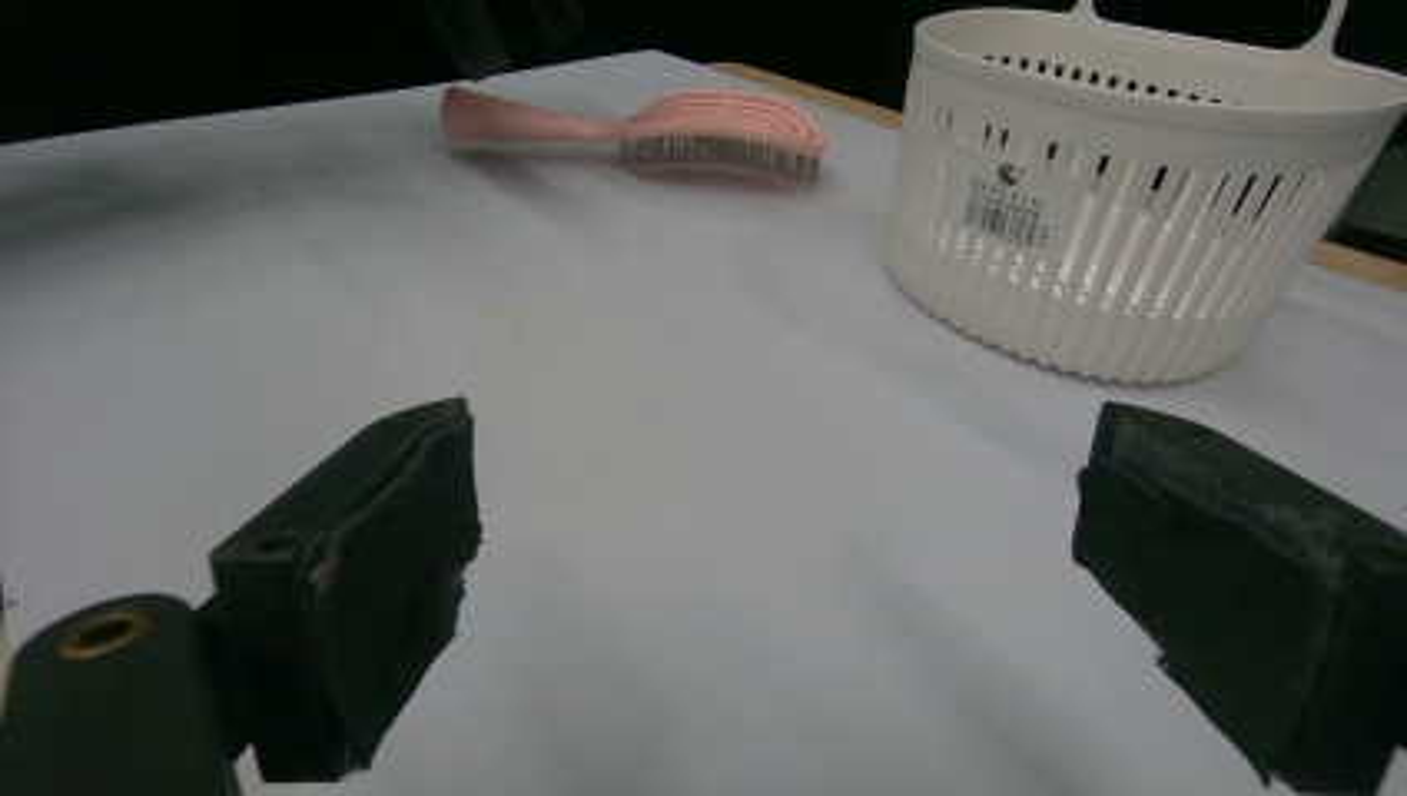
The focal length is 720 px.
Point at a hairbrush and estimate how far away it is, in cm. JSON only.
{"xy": [665, 131], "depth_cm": 40.4}
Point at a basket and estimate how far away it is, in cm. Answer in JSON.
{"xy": [1146, 200], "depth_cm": 22.7}
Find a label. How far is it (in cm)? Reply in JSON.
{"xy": [1013, 200], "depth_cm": 24.5}
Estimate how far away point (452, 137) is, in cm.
44.3
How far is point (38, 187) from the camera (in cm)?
39.3
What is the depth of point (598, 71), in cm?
60.4
